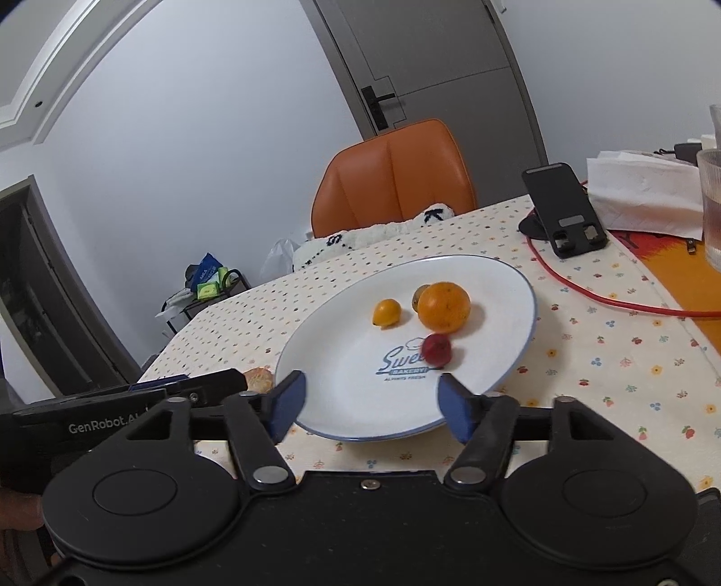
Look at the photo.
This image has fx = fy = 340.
How far away from the viewer does pixel column 186, row 159 sit (millimetres)? Roughly is fine. Digits only. Answer: 1661
Report the point-to-point distance between pixel column 224, row 250 and pixel column 392, row 379. Measure in millimetres. Roughly is fine. Digits only. Answer: 1957
How far is pixel column 224, row 250 from where the picture was taken (millimetres)? Roughly is fine. Digits only. Answer: 1939
How far back is pixel column 540, row 65 relative to pixel column 433, row 357, as seen by the camera (millimetres)? Roughly is fine. Digits only. Answer: 816
Figure out whether pixel column 392, row 379 or pixel column 132, row 305 is nearer the camera. Answer: pixel column 392, row 379
Distance of pixel column 555, row 329 from the lens (millimetres)? Roughly is fine. Digits only. Answer: 227
